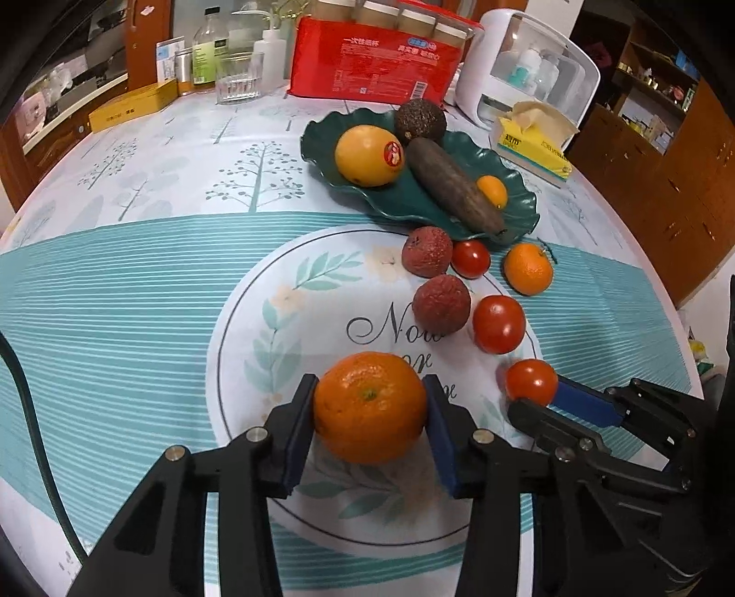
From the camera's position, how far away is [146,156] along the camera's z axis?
219 millimetres

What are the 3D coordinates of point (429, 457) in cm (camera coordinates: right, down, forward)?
(3.1, 7.1, 12.2)

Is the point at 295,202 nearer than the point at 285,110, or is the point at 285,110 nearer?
the point at 295,202

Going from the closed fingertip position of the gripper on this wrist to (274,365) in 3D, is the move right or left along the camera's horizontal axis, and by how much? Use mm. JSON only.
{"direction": "left", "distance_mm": 45}

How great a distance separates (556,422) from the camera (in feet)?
0.336

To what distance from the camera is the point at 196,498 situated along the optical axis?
0.056m

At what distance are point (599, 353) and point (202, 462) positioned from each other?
0.911 ft

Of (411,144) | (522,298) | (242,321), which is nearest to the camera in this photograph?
(242,321)

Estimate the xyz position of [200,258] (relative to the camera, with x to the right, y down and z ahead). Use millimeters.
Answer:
(-107, -34, 158)

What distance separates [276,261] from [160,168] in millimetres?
201

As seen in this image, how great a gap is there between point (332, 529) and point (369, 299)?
12.5 cm

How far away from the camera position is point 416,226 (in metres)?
0.210

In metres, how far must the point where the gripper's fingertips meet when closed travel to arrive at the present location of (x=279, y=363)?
0.044

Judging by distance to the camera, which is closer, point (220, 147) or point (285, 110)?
point (220, 147)

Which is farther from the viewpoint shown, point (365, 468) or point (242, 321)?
point (242, 321)

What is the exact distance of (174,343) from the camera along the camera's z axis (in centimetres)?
12.7

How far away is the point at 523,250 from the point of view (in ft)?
0.586

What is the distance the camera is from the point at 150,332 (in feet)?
0.413

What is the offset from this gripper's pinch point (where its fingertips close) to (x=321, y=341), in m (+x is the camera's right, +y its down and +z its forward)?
(-0.023, -0.019, 0.015)

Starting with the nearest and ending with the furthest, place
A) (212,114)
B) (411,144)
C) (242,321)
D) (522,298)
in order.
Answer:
(242,321), (522,298), (411,144), (212,114)

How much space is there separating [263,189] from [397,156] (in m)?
0.110

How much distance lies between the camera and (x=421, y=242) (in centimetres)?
16.5

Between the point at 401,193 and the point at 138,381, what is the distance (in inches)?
9.15

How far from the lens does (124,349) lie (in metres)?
0.116

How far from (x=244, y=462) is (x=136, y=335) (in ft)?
0.389

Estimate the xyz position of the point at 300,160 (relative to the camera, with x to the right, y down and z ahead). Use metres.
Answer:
(-0.062, -0.145, 0.238)

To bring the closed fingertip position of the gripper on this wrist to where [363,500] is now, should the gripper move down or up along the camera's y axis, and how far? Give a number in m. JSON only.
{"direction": "down", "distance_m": 0.051}
